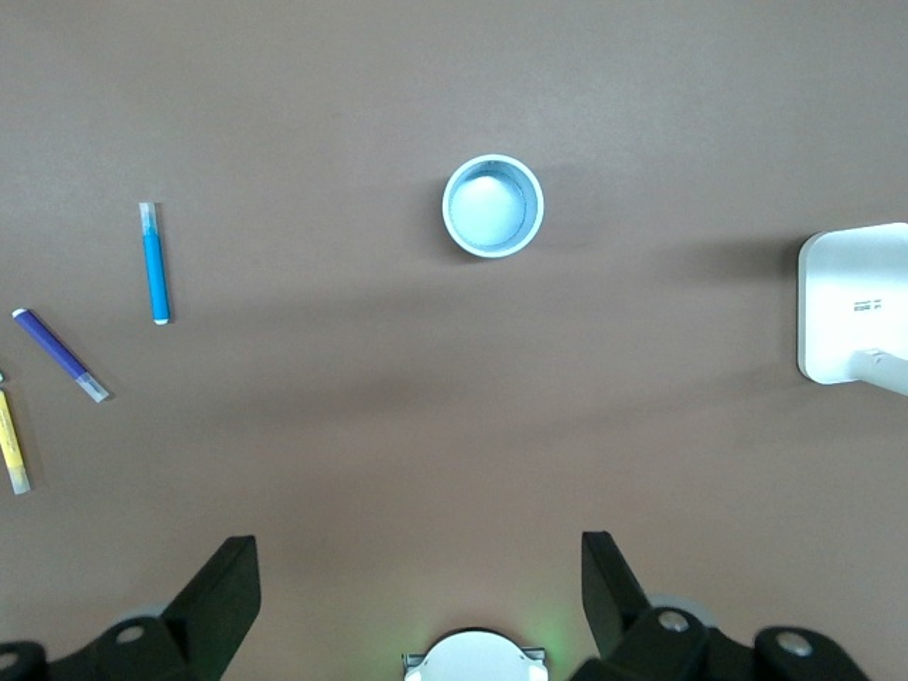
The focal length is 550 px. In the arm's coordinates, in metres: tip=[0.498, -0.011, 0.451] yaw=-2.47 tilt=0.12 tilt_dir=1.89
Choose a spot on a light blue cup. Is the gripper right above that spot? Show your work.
Light blue cup: pixel (493, 205)
Going straight down, the gripper lands at: (460, 301)
Gap right in the picture ≈ 0.035 m
Gap up in the picture ≈ 0.103 m
Picture right, in the arm's axes = (cos(yaw), sin(yaw)) = (cos(-2.47), sin(-2.47)) = (-0.783, -0.622)
Picture up, in the arm's axes = (-sin(yaw), cos(yaw)) = (0.622, -0.783)
Move = gap right × picture right + gap up × picture up = 0.035 × (-0.783, -0.622) + 0.103 × (0.622, -0.783) = (0.037, -0.102) m
New position = tip + move = (0.498, -0.011) + (0.037, -0.102) = (0.535, -0.113) m
Distance to move = √(0.037² + (-0.102)²) = 0.109 m
Lined up (within 0.02 m)? 0.109 ≥ 0.02, so no
